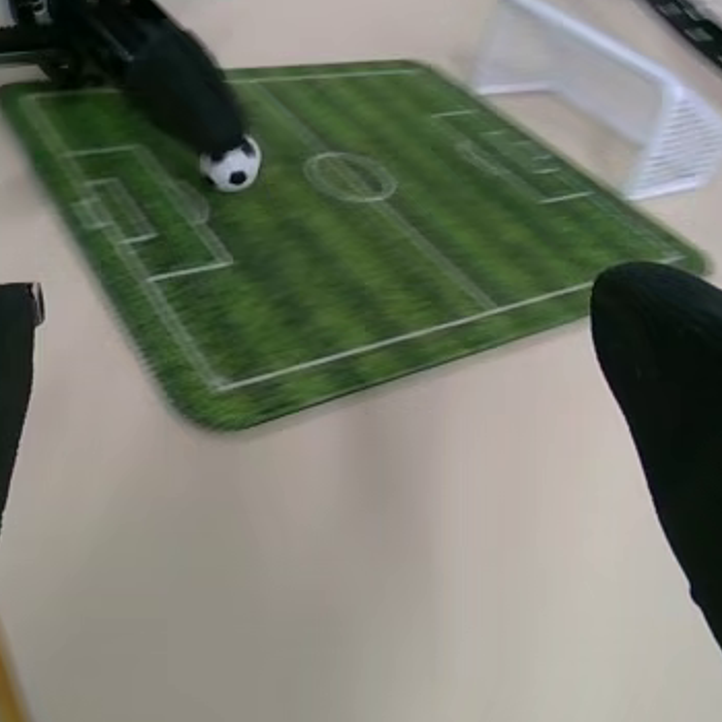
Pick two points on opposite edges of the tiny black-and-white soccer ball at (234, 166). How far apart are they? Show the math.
Physical size ≈ 2.0 cm
Edges: (208, 178), (261, 156)
Apparent size = √((261 − 208)² + (178 − 156)²) = 57 px
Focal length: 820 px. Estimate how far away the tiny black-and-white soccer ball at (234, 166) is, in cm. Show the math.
Distance from the camera = focal length × physical size ÷ apparent size = 820 × 2.0 ÷ 57 = 28.8 cm
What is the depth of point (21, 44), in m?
0.29
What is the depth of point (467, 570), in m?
0.19
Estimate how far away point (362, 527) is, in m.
0.19
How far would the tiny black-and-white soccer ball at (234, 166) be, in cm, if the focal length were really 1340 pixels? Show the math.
Distance from the camera = focal length × physical size ÷ apparent size = 1340 × 2.0 ÷ 57 = 47.0 cm
